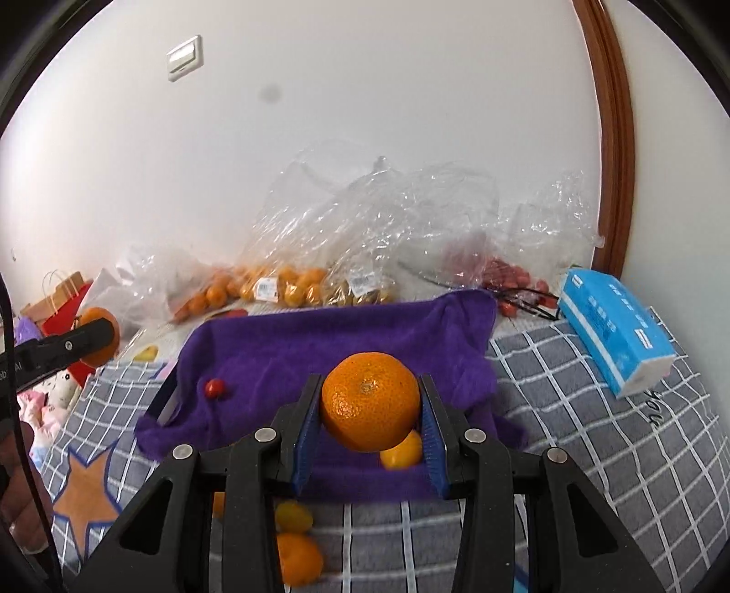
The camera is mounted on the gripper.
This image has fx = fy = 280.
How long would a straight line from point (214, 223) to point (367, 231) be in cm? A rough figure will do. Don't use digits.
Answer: Thirty-two centimetres
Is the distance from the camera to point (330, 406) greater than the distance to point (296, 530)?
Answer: No
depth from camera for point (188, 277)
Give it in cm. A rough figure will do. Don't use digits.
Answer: Thirty-nine centimetres
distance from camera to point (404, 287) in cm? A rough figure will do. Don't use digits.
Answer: Thirty-eight centimetres
